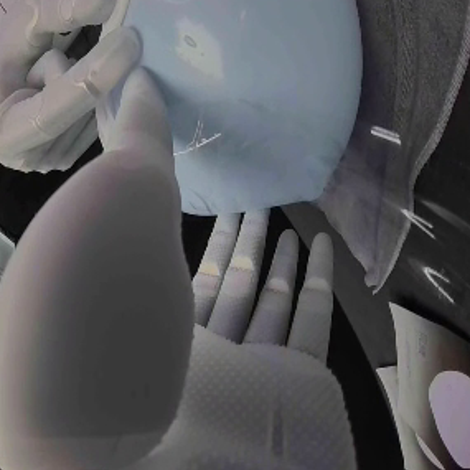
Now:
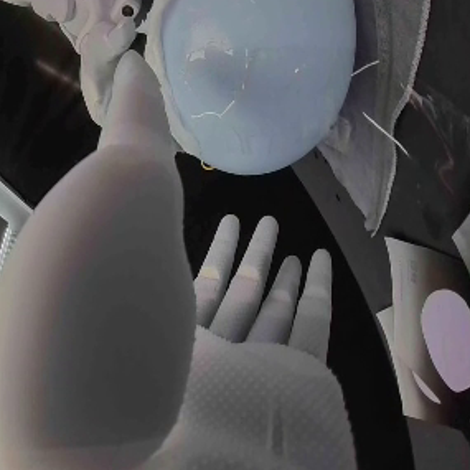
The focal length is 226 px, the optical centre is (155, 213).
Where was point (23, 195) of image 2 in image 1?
[4, 228]
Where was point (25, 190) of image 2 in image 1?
[5, 223]
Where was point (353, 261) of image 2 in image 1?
[350, 311]
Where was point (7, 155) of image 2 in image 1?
out of view
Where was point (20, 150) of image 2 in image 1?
out of view
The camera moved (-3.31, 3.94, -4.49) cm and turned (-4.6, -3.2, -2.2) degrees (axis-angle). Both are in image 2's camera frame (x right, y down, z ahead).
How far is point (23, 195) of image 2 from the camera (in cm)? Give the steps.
Same point in image 1: (4, 228)
Lens distortion: too large to triangulate
Estimated depth ≈ 168.0 cm
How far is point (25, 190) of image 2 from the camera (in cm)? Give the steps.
Same point in image 1: (5, 223)
Lens distortion: too large to triangulate
Estimated depth ≈ 163.8 cm
